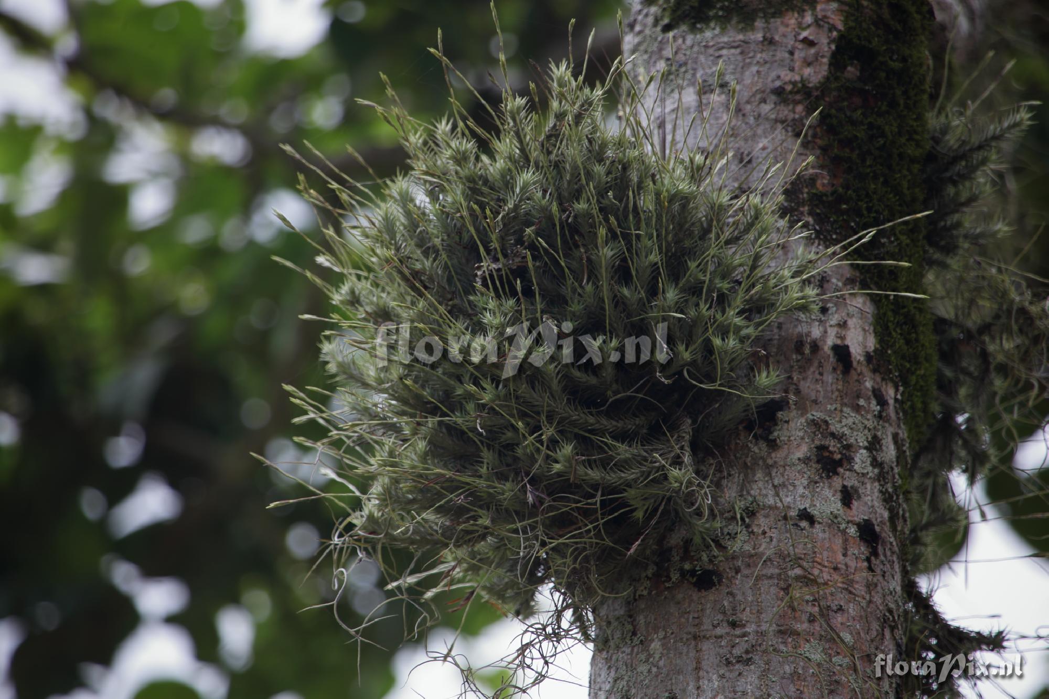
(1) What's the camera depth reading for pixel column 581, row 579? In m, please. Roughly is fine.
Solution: approximately 0.61 m
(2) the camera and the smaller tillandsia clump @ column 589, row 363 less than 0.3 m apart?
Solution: no
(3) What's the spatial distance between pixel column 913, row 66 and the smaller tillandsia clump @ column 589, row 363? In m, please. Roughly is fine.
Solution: approximately 0.27 m
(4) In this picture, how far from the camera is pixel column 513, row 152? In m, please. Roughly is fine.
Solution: approximately 0.61 m
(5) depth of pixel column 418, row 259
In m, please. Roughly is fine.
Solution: approximately 0.62 m
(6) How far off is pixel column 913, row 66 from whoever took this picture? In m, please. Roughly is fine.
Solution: approximately 0.68 m
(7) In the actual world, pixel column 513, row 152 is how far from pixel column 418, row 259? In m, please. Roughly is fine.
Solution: approximately 0.07 m
